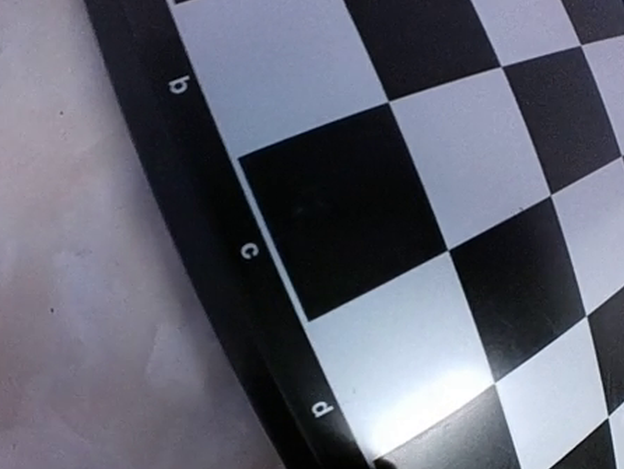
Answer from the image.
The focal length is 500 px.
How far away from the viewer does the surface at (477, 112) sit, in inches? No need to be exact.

roughly 4 in

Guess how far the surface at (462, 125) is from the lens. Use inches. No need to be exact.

roughly 4 in

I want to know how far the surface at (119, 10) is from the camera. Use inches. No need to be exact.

roughly 3 in

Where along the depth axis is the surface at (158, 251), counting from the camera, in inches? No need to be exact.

roughly 4 in

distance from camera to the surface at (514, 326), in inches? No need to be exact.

roughly 4 in

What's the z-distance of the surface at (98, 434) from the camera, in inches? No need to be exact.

roughly 4 in

